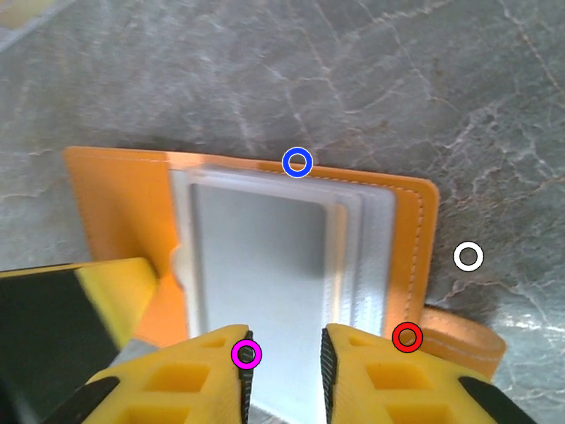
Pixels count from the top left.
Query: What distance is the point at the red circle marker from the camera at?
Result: 11 cm.
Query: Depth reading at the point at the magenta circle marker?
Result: 8 cm.
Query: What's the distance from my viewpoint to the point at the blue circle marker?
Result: 12 cm.
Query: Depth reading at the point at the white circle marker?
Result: 10 cm.
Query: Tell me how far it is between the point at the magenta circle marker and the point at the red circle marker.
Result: 5 cm.
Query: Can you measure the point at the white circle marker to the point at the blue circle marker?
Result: 6 cm.
